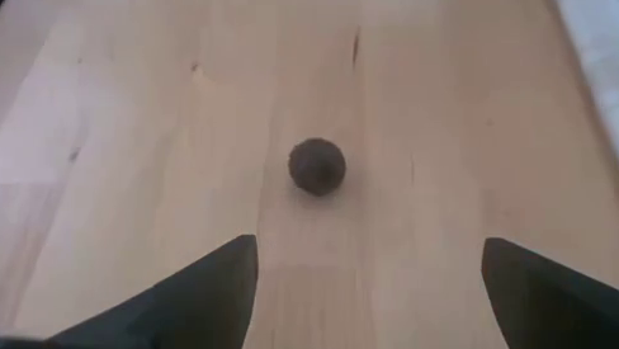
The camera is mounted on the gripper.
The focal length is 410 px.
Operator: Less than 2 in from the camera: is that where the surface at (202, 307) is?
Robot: No.
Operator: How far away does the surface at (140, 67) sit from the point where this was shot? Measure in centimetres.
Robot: 23.6 cm from the camera.
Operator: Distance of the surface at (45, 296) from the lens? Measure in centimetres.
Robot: I'd estimate 17.1 cm.
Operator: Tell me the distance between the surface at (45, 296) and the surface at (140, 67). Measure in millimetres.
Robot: roughly 127 mm
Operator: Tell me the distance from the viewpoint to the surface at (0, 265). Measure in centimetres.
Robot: Roughly 18.1 cm from the viewpoint.
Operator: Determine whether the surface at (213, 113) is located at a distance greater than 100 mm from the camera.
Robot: Yes.
